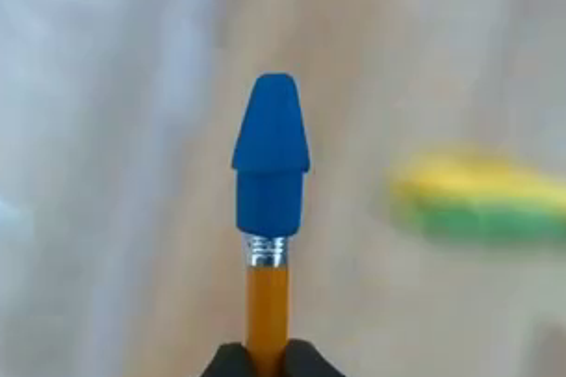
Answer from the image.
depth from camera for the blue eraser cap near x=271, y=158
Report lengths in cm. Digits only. 9.1
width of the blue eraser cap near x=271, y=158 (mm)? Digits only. 11
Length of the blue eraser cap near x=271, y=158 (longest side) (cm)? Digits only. 2.5
